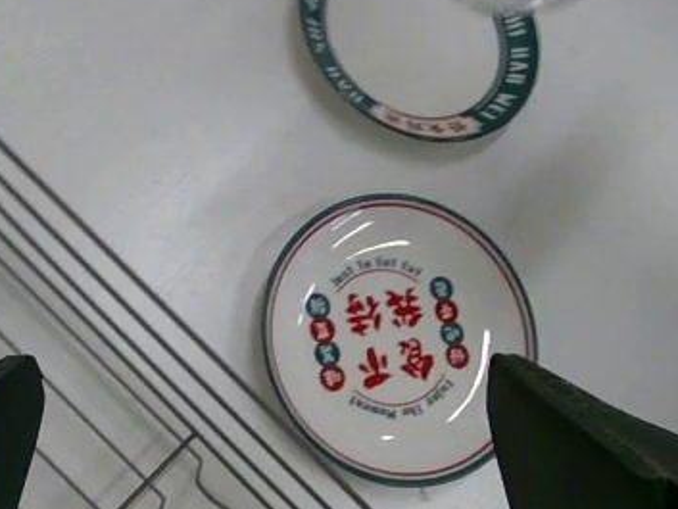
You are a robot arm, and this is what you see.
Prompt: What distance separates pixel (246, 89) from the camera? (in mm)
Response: 545 millimetres

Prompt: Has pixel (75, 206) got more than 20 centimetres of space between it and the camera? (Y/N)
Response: Y

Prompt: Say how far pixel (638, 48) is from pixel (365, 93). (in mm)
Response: 274 millimetres

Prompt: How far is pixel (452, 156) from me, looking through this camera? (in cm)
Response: 58.4 centimetres

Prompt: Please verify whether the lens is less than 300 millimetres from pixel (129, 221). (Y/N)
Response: N

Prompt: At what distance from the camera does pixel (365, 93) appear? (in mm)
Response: 565 millimetres

